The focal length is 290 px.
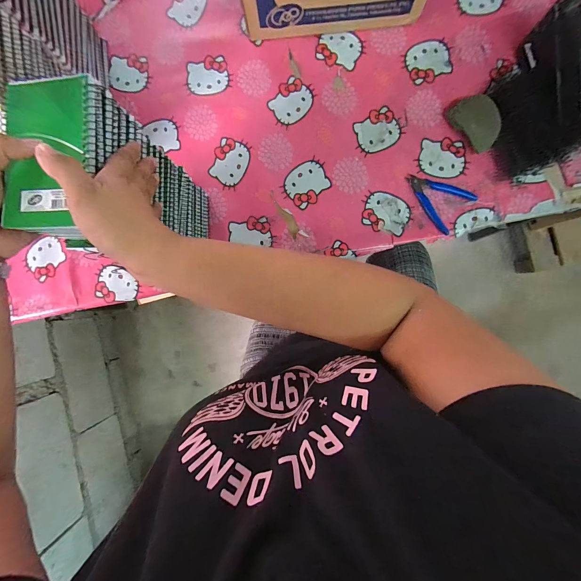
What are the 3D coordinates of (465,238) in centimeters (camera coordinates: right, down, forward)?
(72.2, -21.3, 117.8)

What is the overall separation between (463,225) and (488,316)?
1000 millimetres

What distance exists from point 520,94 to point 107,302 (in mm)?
822

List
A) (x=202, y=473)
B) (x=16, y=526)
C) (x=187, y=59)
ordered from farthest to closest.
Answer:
(x=187, y=59) → (x=16, y=526) → (x=202, y=473)

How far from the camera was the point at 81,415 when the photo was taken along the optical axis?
39.69 inches

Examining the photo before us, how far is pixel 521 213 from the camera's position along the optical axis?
0.491m

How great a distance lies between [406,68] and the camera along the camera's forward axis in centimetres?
51.1

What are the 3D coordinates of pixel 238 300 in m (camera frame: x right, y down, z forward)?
(-0.043, 0.009, 0.240)

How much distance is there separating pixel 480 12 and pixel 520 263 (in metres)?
0.952

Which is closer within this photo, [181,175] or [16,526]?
[16,526]

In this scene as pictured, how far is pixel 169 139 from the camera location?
53.6 centimetres

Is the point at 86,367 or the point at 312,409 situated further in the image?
the point at 86,367

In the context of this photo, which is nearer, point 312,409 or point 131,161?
point 312,409

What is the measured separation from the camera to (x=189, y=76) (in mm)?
536

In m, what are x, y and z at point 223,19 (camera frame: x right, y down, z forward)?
(-0.125, -0.509, 0.535)

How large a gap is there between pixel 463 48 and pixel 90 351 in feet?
4.591

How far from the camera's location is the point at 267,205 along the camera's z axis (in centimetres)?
52.3

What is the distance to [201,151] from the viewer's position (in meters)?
0.535

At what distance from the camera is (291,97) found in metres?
0.526

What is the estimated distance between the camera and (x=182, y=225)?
42.0 centimetres

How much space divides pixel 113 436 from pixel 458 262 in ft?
5.167

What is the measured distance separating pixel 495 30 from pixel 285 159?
43.2 centimetres

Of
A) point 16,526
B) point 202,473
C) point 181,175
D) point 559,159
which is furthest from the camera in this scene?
point 559,159
